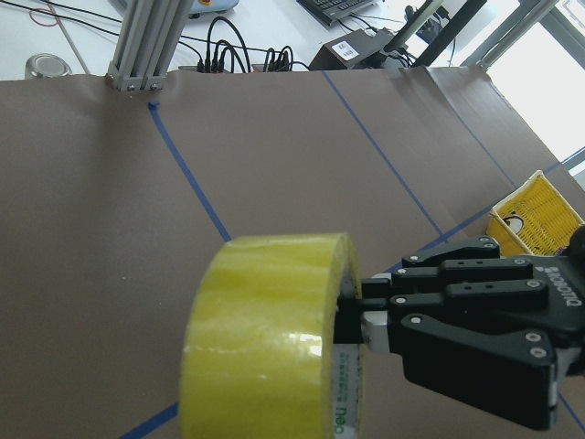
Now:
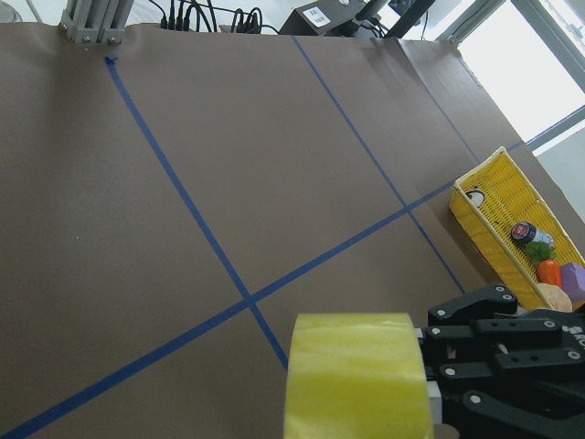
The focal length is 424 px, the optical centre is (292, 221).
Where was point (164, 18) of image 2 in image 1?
[201, 61]
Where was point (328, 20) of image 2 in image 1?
[356, 53]
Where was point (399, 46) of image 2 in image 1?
[428, 74]
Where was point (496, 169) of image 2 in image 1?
[534, 193]
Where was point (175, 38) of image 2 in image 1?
[212, 81]
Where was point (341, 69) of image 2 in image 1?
[371, 101]
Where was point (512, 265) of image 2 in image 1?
hidden
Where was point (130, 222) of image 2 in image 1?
[173, 261]
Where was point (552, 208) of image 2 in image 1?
out of view
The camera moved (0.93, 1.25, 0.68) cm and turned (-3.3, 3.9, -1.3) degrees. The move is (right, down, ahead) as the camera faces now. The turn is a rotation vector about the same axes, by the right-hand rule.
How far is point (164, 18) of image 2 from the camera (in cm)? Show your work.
Match in image 1: (201, 61)
Lens distortion: small
With the camera's turn undone = (201, 61) rotated by (3.3, -3.9, 1.3) degrees = (172, 27)
Disparity in y = 27 - 18 = 9 px, too small to triangulate
Depth ≈ 72.2 cm
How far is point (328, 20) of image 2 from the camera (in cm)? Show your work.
Match in image 1: (356, 53)
Lens distortion: small
With the camera's turn undone = (356, 53) rotated by (3.3, -3.9, 1.3) degrees = (332, 27)
Disparity in y = 27 - 20 = 7 px, too small to triangulate
Depth ≈ 102.1 cm
